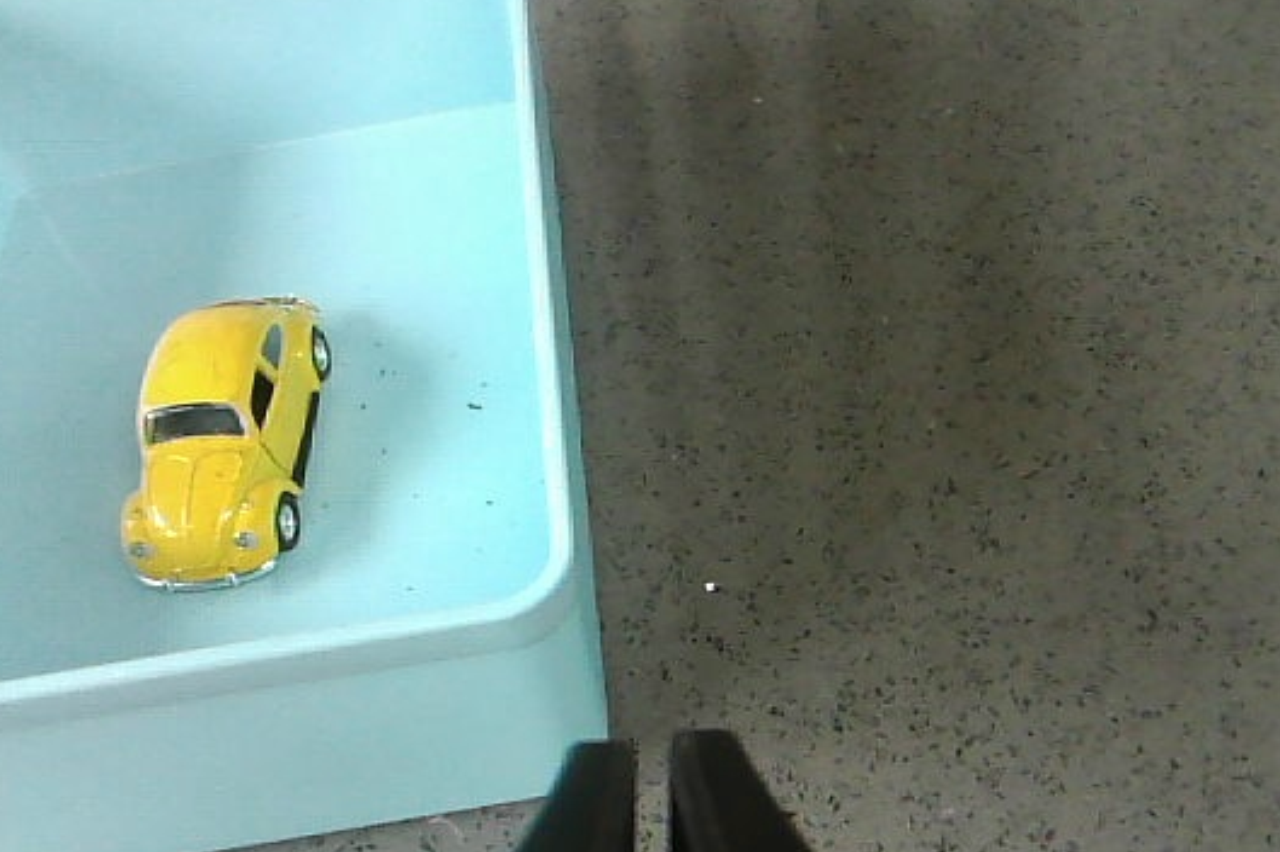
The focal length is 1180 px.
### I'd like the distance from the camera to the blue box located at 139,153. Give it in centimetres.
About 47.9 cm.

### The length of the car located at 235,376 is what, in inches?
Maybe 3.6 in.

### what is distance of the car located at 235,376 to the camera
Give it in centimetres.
Roughly 35.3 cm.

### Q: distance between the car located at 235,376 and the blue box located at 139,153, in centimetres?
About 18.4 cm apart.

